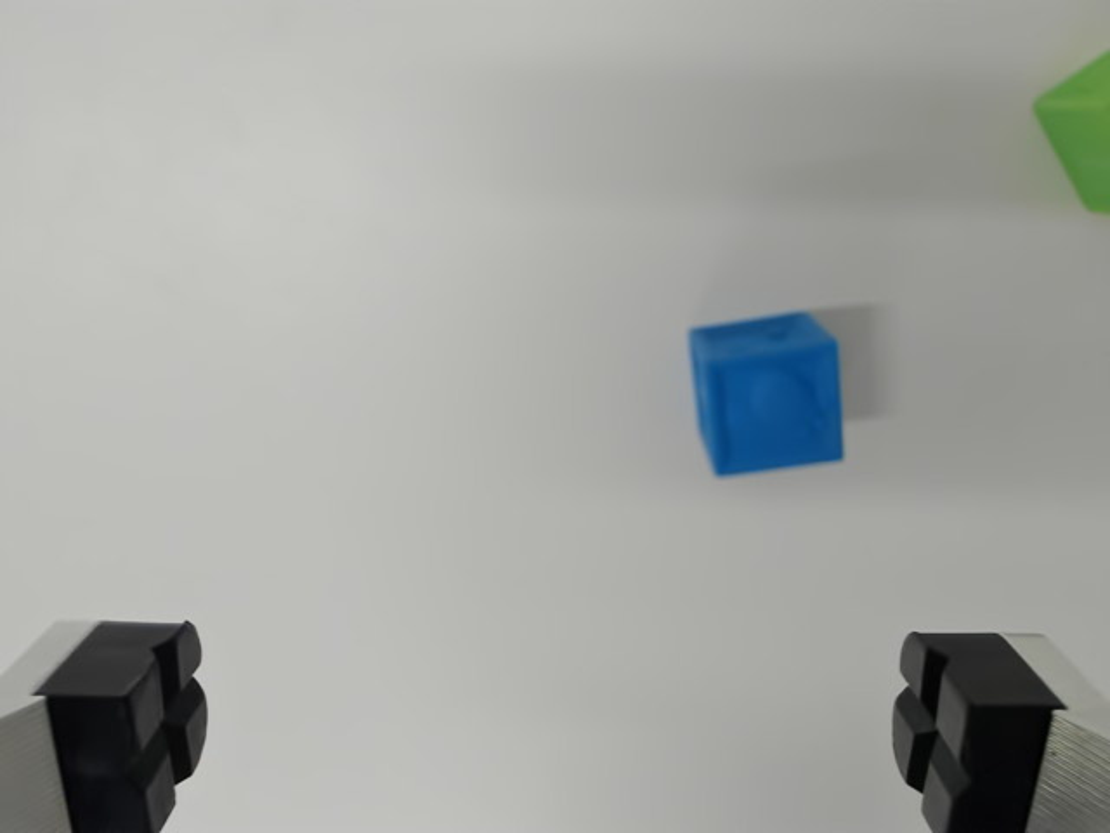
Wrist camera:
Q: What would you say the width of the blue cube at <765, 372> is, in cm?
A: ~5.7 centimetres.
